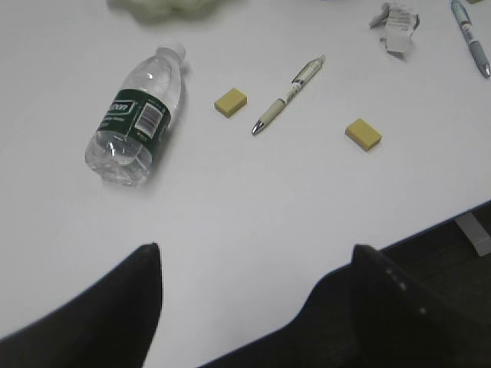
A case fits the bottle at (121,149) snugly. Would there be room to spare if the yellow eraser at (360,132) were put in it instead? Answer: Yes
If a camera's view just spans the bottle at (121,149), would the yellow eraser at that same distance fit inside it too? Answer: Yes
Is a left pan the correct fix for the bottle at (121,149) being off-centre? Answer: Yes
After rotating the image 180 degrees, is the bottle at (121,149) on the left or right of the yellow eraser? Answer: Right
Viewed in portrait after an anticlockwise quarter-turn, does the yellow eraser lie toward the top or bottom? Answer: Top
